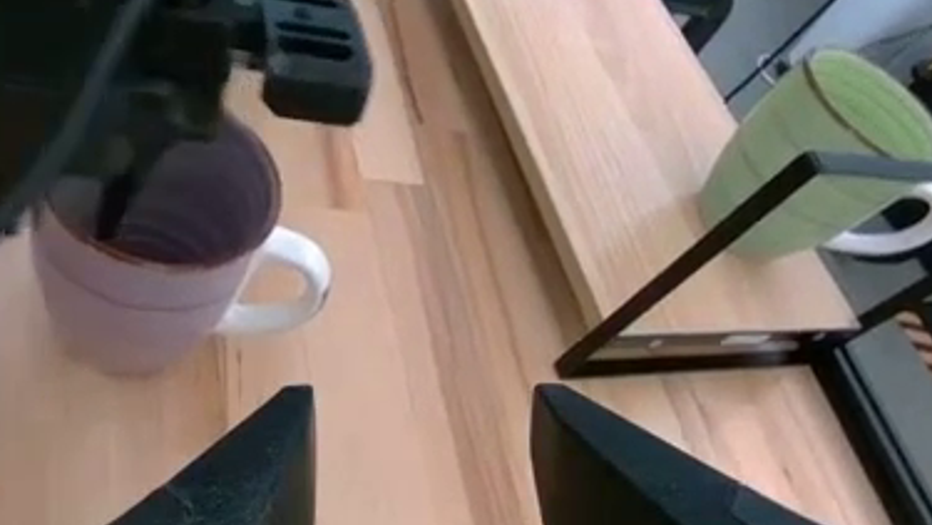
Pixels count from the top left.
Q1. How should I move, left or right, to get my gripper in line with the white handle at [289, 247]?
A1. left

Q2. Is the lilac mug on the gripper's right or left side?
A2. left

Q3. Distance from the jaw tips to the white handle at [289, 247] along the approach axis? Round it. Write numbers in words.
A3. eight inches

